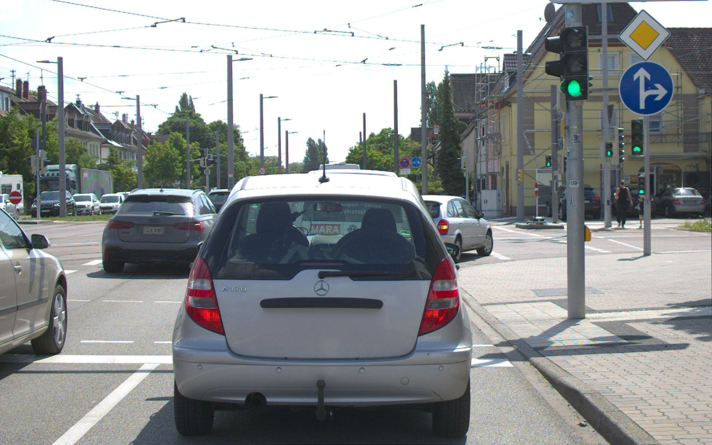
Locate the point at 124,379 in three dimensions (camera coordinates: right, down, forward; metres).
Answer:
(-1.77, 1.24, 9.83)

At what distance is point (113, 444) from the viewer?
7316mm

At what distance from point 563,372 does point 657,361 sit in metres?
0.92

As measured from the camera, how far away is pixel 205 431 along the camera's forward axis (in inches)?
279

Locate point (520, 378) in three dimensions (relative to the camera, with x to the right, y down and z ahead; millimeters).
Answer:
(1313, 1251, 9970)

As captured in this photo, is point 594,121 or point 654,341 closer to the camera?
point 654,341

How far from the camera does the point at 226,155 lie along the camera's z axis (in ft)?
201

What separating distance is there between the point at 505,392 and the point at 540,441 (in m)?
1.63

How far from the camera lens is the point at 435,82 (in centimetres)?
7218

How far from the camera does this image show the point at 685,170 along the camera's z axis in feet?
229

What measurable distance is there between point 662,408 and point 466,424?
1.60 metres

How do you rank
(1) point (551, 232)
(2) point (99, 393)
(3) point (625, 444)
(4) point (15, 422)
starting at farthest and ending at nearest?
1. (1) point (551, 232)
2. (2) point (99, 393)
3. (4) point (15, 422)
4. (3) point (625, 444)

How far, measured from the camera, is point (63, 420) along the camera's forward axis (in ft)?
26.6

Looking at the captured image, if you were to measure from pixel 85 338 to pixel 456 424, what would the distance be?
20.0 ft

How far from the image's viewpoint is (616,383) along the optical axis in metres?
9.22

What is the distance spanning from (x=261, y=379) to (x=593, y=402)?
2671 millimetres

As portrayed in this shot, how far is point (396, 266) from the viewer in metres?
6.89

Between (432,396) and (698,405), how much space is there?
215 centimetres

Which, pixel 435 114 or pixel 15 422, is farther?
pixel 435 114

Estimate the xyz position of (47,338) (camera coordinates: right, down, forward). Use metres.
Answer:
(-2.52, 0.99, 10.45)

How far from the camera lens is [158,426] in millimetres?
7909

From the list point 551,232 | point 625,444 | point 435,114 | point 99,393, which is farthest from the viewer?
point 435,114

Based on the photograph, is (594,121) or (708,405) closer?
(708,405)
